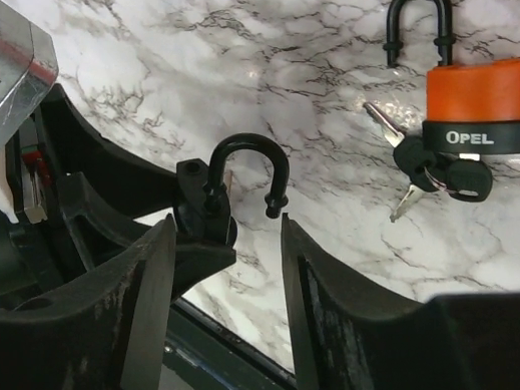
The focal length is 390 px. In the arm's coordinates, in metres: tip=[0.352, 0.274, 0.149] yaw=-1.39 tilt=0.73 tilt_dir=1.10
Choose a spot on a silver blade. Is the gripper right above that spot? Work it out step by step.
Silver blade: at (394, 133)
Where the gripper would land: (356, 130)
Offset right in the image ≈ 0.023 m
Offset up in the image ≈ 0.004 m
Image right, in the arm's axes = (cos(yaw), sin(yaw)) = (cos(-1.39), sin(-1.39)) = (0.180, -0.984)
Image up, in the arm's axes = (-sin(yaw), cos(yaw)) = (0.984, 0.180)
Move = offset right × image right + offset up × image up = 0.023 × (0.180, -0.984) + 0.004 × (0.984, 0.180) = (0.008, -0.022) m
Goal = tip + move = (0.352, 0.274) + (0.008, -0.022) = (0.360, 0.252) m
Length of the move = √(0.008² + (-0.022)²) = 0.023 m
Lined up (within 0.02 m)? 0.023 ≥ 0.02, so no
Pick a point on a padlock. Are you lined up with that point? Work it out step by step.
Padlock: at (476, 102)
Where the gripper would land: (356, 130)
Offset right in the image ≈ 0.063 m
Offset up in the image ≈ 0.033 m
Image right, in the arm's axes = (cos(yaw), sin(yaw)) = (cos(-1.39), sin(-1.39)) = (0.180, -0.984)
Image up, in the arm's axes = (-sin(yaw), cos(yaw)) = (0.984, 0.180)
Move = offset right × image right + offset up × image up = 0.063 × (0.180, -0.984) + 0.033 × (0.984, 0.180) = (0.044, -0.056) m
Goal = tip + move = (0.352, 0.274) + (0.044, -0.056) = (0.396, 0.218) m
Length of the move = √(0.044² + (-0.056)²) = 0.071 m
Lined up (within 0.02 m)? 0.071 ≥ 0.02, so no
